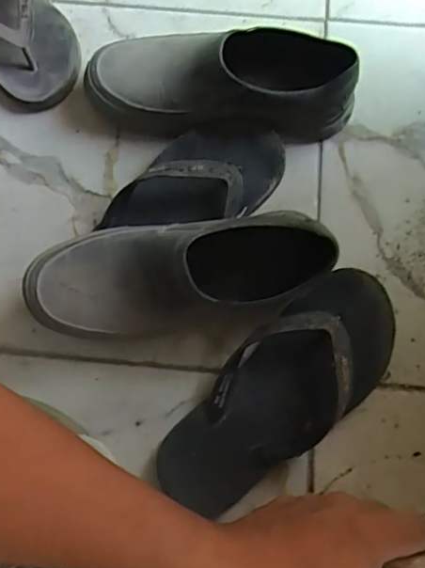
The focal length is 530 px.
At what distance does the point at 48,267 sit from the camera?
0.444m

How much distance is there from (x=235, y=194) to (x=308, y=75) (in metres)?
0.129

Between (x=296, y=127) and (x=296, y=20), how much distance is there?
6.02 inches

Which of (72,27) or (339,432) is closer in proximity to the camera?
(339,432)

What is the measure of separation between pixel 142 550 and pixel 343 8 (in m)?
0.579

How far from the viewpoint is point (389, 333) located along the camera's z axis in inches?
19.79

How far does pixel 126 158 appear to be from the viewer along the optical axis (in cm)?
55.4

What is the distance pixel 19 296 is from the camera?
0.520m

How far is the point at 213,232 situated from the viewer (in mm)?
433

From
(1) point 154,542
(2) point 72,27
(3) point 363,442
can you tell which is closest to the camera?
(1) point 154,542

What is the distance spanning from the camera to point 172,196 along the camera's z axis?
1.699 feet

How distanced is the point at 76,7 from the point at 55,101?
0.127 m

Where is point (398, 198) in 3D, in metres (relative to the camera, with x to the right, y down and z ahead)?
(0.191, -0.088, 0.552)

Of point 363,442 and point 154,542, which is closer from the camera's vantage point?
point 154,542

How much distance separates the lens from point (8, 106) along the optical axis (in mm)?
559

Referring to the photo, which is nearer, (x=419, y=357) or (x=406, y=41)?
(x=419, y=357)

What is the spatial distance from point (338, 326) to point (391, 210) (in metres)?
0.154

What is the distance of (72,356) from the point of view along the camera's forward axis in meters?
0.513

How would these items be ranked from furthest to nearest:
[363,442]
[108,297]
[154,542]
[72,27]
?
1. [72,27]
2. [363,442]
3. [108,297]
4. [154,542]

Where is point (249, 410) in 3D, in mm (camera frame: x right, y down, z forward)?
(33, 114, 491)

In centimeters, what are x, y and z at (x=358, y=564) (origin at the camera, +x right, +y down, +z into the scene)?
(7.4, 14.1, 28.2)

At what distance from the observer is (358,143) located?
1.856 feet

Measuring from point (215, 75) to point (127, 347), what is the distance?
26.9 cm
